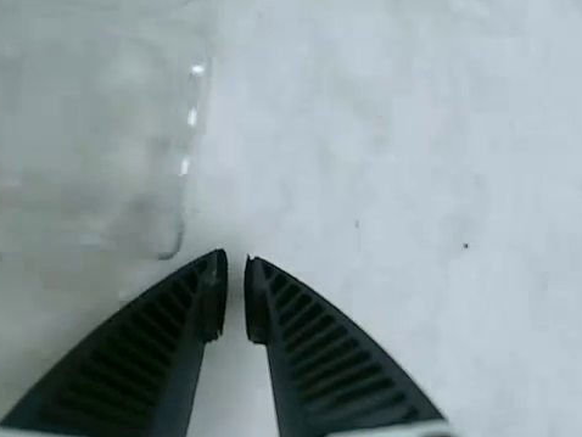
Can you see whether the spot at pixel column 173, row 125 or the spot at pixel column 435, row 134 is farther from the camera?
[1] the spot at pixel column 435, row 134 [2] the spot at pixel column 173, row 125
[1] the spot at pixel column 435, row 134
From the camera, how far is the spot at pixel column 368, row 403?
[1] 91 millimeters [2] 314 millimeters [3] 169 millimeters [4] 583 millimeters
[1] 91 millimeters
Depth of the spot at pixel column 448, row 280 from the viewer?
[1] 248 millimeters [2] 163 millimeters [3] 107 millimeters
[2] 163 millimeters
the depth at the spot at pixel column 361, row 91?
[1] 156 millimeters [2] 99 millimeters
[1] 156 millimeters
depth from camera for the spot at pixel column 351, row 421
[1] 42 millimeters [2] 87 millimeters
[2] 87 millimeters
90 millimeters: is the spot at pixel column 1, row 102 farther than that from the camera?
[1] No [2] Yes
[2] Yes
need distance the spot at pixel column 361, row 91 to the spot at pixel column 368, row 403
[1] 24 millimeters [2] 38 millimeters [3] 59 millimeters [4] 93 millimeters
[4] 93 millimeters
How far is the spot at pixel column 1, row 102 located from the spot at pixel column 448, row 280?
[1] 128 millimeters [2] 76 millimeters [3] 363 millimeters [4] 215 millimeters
[1] 128 millimeters
